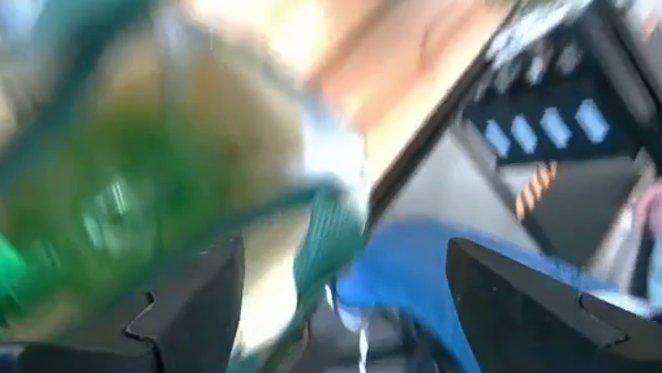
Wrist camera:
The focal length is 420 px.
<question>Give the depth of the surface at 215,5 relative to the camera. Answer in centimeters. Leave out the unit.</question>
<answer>29.0</answer>
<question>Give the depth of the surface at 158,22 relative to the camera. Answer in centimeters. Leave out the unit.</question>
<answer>26.0</answer>
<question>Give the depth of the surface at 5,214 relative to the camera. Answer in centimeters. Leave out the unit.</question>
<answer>22.1</answer>
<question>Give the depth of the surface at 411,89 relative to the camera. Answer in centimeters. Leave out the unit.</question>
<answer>37.3</answer>
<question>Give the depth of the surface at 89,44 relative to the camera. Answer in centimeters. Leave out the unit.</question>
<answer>24.5</answer>
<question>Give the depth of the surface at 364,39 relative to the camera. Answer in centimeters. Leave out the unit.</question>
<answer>35.2</answer>
